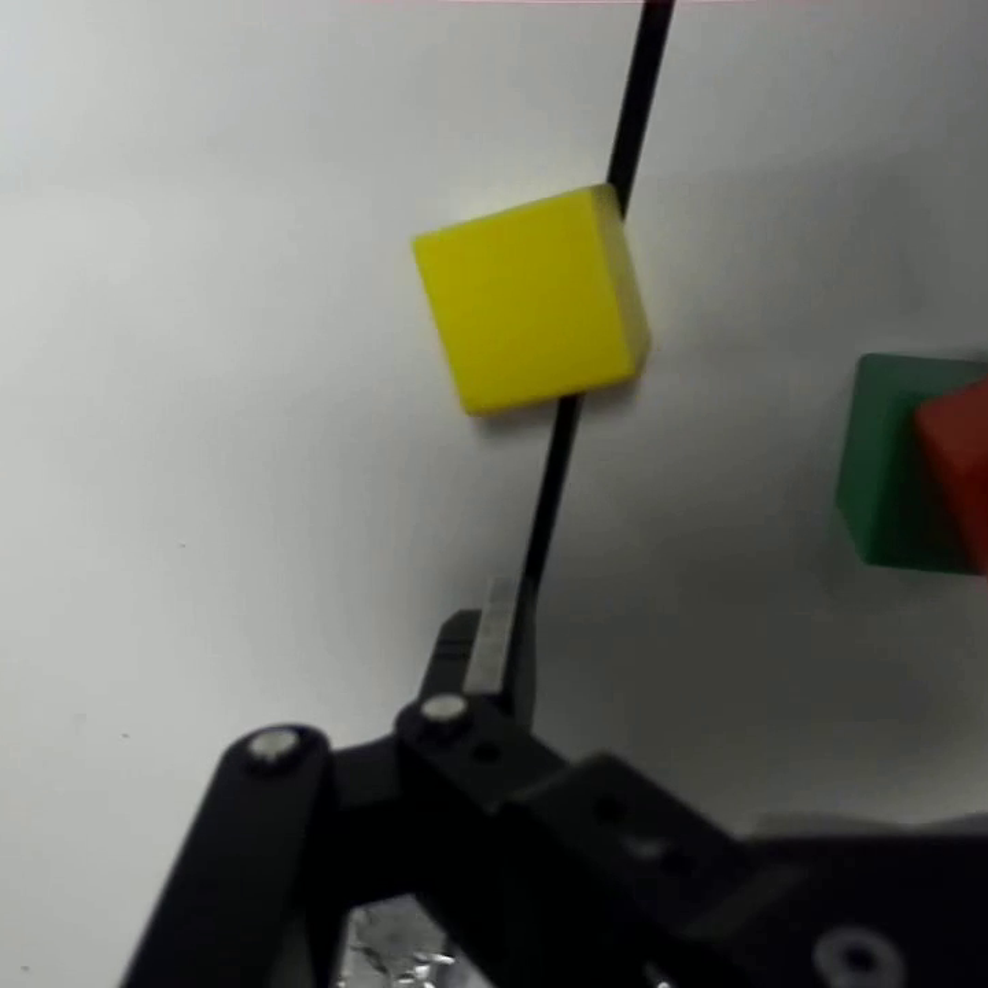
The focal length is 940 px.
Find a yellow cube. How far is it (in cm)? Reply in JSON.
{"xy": [531, 286], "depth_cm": 24.0}
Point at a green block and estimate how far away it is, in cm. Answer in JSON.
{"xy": [891, 496], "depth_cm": 25.0}
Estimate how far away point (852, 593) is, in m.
0.316
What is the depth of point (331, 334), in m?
0.302
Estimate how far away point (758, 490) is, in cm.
30.6
